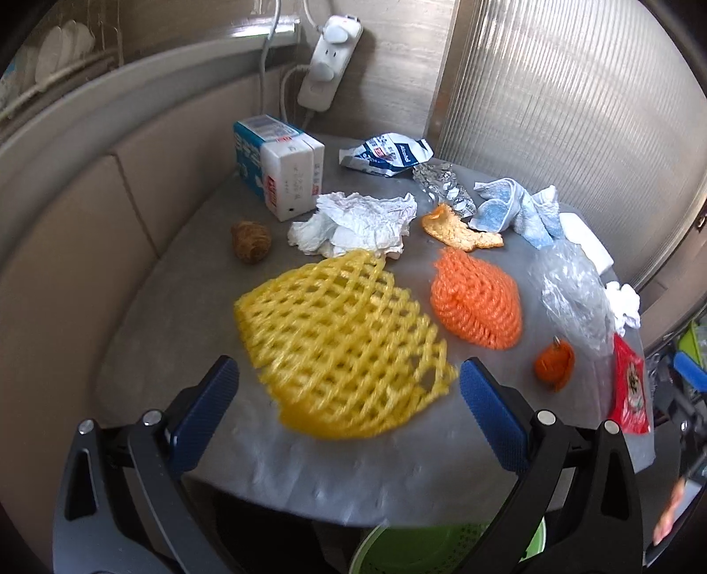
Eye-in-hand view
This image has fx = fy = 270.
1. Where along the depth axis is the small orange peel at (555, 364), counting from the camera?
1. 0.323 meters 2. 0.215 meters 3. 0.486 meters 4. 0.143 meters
4
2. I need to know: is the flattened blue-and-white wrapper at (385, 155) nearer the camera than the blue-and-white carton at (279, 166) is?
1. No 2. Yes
1
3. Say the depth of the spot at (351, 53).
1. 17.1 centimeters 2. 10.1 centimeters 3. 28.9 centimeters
3
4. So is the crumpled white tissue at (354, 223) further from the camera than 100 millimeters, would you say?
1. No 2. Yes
2
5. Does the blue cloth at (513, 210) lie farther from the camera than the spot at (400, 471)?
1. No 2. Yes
2
